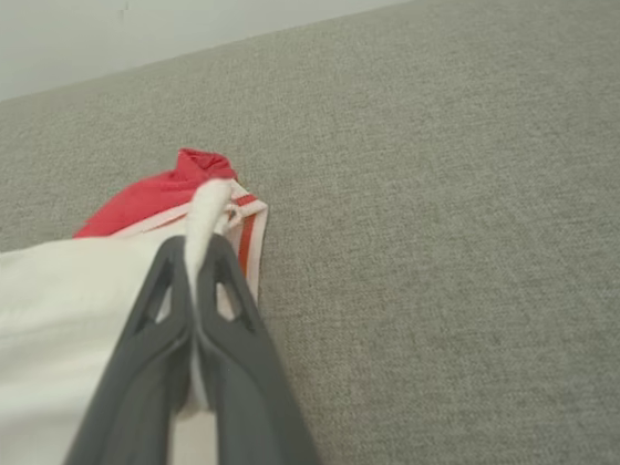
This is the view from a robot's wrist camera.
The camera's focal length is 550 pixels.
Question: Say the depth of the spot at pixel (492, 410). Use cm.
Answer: roughly 14.7 cm

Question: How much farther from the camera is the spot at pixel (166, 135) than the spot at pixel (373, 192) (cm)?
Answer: roughly 6.0 cm

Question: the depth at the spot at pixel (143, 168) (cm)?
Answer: roughly 25.0 cm

